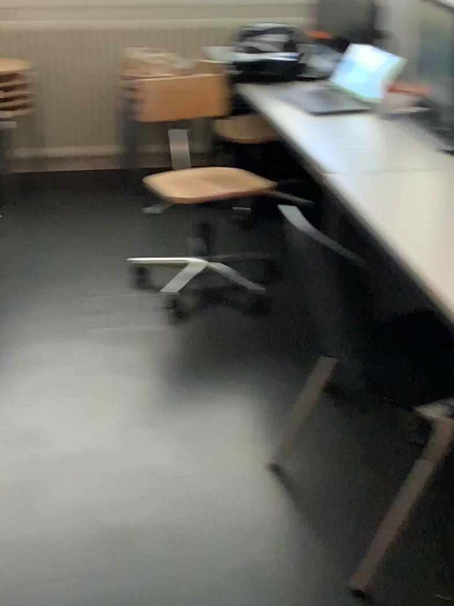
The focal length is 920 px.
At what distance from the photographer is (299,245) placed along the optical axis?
4.07 metres

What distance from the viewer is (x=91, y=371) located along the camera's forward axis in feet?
10.3

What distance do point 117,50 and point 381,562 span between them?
132 inches

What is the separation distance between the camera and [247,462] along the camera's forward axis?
2692mm

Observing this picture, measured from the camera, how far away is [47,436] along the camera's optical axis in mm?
2776

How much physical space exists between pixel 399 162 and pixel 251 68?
157 centimetres

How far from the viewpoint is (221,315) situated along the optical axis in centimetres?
353

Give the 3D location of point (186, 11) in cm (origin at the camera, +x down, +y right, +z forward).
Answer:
(-157, -22, 485)

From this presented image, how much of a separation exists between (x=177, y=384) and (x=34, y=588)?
3.23ft

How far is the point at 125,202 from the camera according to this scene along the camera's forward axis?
15.3ft

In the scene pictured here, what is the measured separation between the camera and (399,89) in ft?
12.1

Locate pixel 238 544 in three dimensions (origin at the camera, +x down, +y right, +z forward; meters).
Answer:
(0.60, 0.03, 2.38)

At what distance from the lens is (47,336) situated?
131 inches

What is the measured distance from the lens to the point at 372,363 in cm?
300

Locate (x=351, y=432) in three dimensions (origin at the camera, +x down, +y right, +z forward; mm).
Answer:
(384, 372, 2834)
